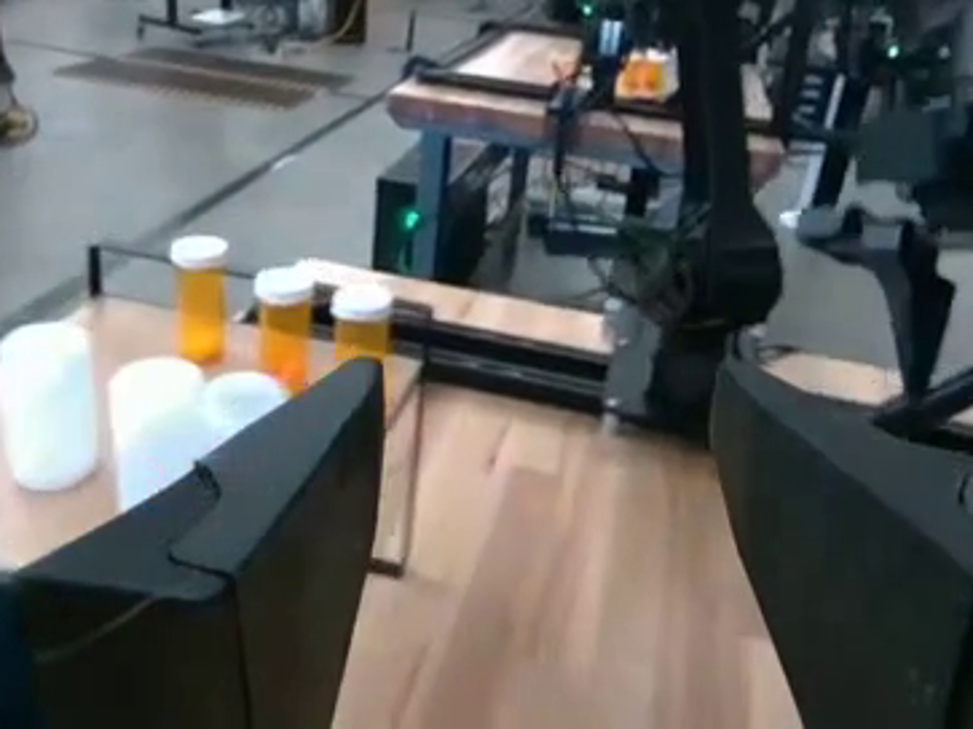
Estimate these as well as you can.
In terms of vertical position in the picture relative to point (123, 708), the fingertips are further up.
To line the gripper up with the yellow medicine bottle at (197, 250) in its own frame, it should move 155 mm left and 91 mm down.
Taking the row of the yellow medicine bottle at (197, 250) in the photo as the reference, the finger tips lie below it.
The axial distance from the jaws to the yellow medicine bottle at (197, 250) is 310 mm.
